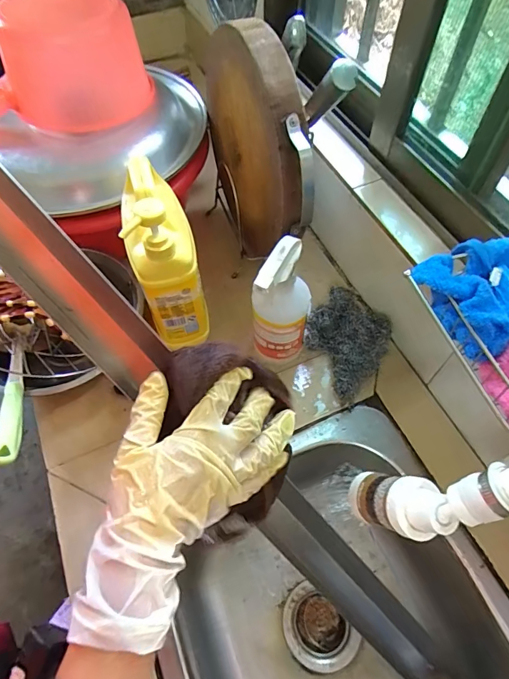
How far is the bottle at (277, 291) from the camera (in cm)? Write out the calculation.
Edges: (283, 236), (283, 361)
Actual size ~ 15.1 cm
Apparent size = 361 - 236 = 125 px
Focal length ~ 420 px
Distance from the camera = focal length * actual size / apparent size = 420 * 15.1 / 125 = 50.7 cm
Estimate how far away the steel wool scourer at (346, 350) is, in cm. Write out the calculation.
Edges: (389, 318), (333, 391)
Actual size ~ 12.9 cm
Apparent size = sqrt((389 - 333)**2 + (391 - 318)**2) = 92 px
Distance from the camera = focal length * actual size / apparent size = 420 * 12.9 / 92 = 58.9 cm
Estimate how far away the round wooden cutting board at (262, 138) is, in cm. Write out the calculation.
Edges: (232, 21), (265, 258)
Actual size ~ 32.1 cm
Apparent size = sqrt((265 - 232)**2 + (258 - 21)**2) = 239 px
Distance from the camera = focal length * actual size / apparent size = 420 * 32.1 / 239 = 56.4 cm
